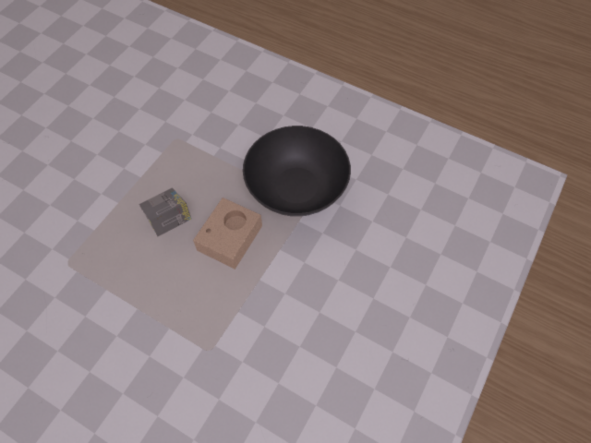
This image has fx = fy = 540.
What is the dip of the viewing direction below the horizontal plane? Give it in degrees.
61°.
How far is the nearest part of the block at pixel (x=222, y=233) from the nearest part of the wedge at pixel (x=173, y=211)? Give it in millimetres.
38mm.
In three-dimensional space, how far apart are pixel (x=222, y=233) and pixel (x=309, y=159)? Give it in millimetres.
209mm.
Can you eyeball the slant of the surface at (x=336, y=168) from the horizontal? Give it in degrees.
52°.
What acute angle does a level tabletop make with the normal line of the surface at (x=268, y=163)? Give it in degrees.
48°.
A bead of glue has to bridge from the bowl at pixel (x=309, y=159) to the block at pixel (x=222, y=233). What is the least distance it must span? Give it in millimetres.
13mm.
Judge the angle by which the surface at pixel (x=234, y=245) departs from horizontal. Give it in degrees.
1°.
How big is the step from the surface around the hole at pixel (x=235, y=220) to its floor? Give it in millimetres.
17mm.
